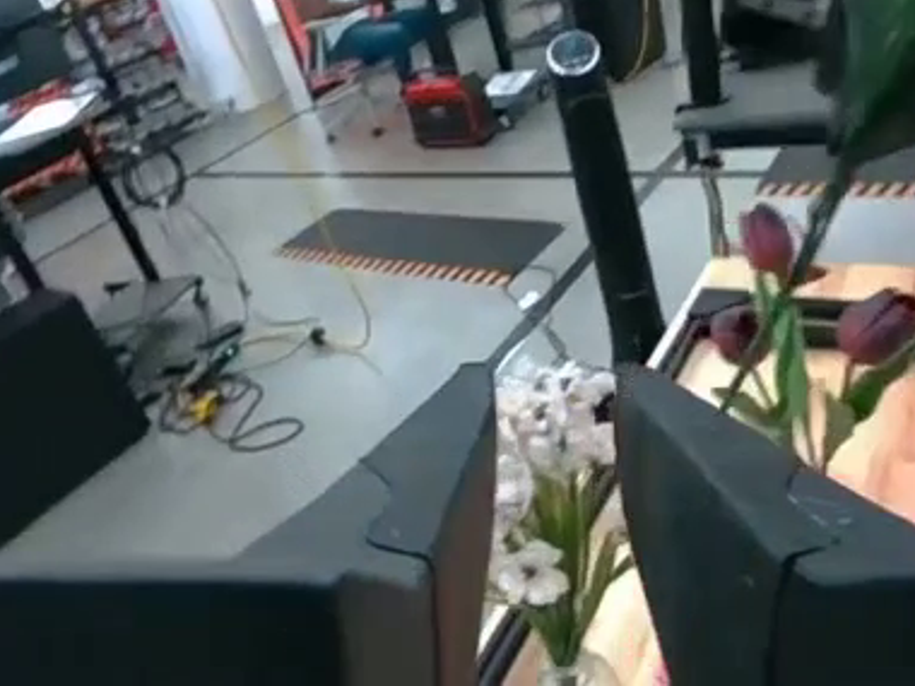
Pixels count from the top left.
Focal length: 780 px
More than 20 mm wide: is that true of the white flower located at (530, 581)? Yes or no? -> Yes
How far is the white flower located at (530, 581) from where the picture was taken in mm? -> 393 mm
